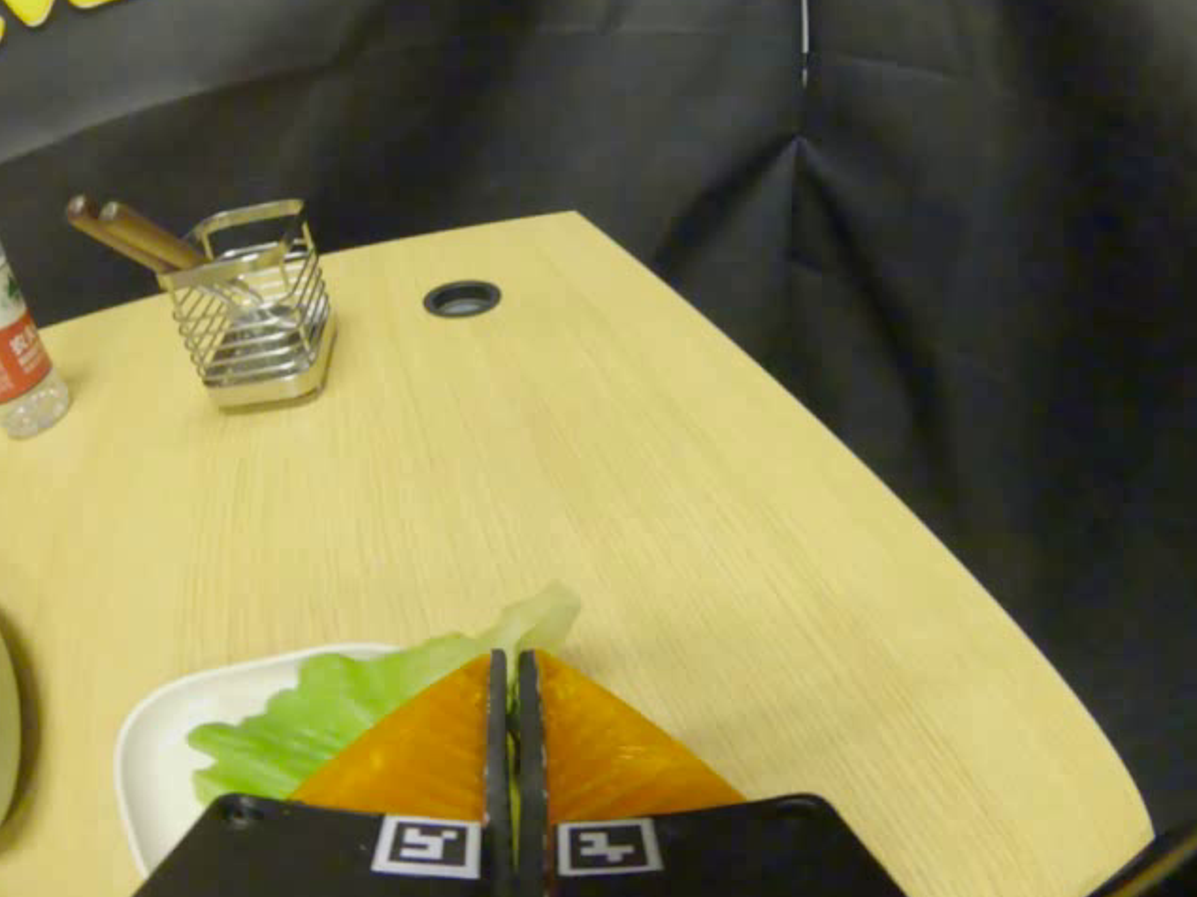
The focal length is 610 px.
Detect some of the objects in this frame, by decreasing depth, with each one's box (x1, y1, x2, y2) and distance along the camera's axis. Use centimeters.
- metal wire basket: [158, 200, 336, 407]; 30.7 cm
- white plate: [113, 643, 396, 874]; 13.8 cm

